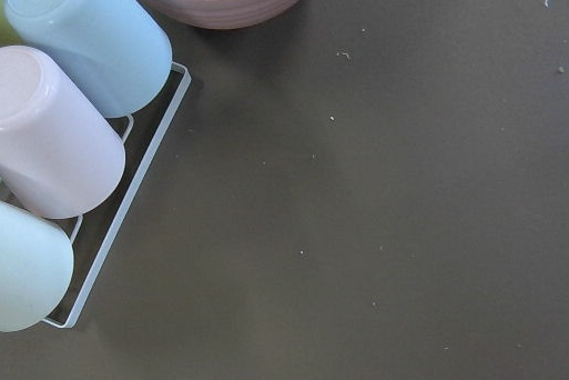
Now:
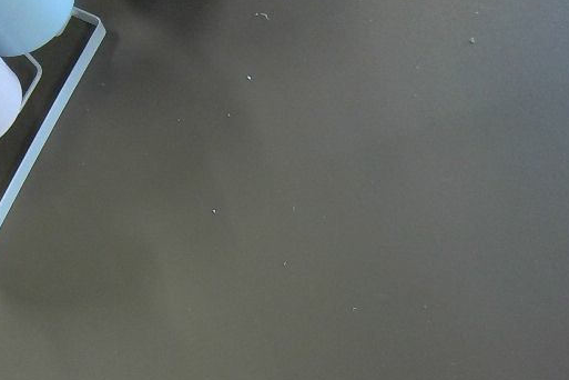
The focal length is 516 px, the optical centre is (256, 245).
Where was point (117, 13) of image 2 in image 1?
[201, 60]
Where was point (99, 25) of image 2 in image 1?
[185, 73]
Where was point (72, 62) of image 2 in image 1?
[160, 111]
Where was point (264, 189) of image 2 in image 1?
[351, 229]
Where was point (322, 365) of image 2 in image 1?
out of view
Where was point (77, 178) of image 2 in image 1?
[169, 223]
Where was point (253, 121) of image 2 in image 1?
[338, 162]
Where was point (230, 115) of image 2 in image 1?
[314, 156]
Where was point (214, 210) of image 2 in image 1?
[302, 252]
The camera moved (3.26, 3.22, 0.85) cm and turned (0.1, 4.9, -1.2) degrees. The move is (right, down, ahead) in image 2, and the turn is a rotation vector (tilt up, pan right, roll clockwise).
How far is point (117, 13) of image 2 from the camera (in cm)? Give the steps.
In image 1: (201, 60)
Lens distortion: small
Without the rotation = (201, 60) rotated by (-0.1, -4.9, 1.2) degrees = (160, 57)
Shift in y = 57 - 13 = 44 px
Pixels from centre = 57 - 245 = -188 px
Depth = (focal length × move down - pixels from centre × move ahead) / shift = (516 × 3.22 - (-188) × 0.85) / 44 = (1661.52 - (-159.8)) / 44 = 1821.32 / 44 = 41.4 cm
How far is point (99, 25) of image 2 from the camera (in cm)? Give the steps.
In image 1: (185, 73)
Lens distortion: small
Without the rotation = (185, 73) rotated by (-0.1, -4.9, 1.2) degrees = (143, 69)
Shift in x = 143 - 99 = 44 px
Pixels from centre = 143 - 256 = -113 px
Depth = (focal length × move right - pixels from centre × move ahead) / shift = (516 × 3.26 - (-113) × 0.85) / 44 = (1682.16 - (-96.05)) / 44 = 1778.21 / 44 = 40.4 cm
